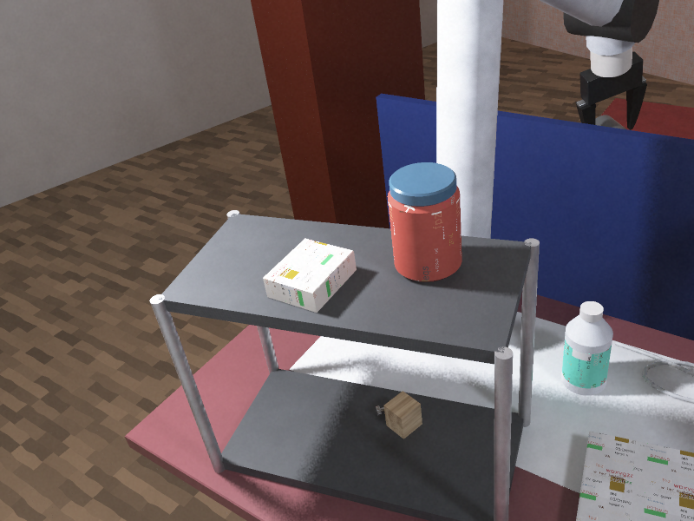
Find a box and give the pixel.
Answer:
[310, 274]

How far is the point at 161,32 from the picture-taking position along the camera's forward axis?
3272 mm

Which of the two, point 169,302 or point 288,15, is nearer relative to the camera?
point 169,302

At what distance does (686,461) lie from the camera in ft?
2.739

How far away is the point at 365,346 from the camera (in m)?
1.121

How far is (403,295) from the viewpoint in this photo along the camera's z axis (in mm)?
724

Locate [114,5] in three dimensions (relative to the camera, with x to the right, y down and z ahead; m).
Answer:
(-1.070, -1.174, 3.097)

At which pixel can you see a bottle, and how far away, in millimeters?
(586, 351), 928 millimeters

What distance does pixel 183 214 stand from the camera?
2.906m

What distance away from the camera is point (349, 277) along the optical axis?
2.494 ft

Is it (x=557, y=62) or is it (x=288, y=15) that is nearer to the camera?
(x=288, y=15)

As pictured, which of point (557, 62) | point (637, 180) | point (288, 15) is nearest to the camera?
point (637, 180)

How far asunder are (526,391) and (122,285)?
6.426 feet

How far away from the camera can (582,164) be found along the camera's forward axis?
1.185 meters

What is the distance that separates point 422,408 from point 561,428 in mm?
195

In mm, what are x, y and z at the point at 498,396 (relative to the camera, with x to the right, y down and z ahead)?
(149, 134, 662)

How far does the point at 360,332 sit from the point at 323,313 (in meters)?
0.051

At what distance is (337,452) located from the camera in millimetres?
929

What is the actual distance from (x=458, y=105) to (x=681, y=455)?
526mm
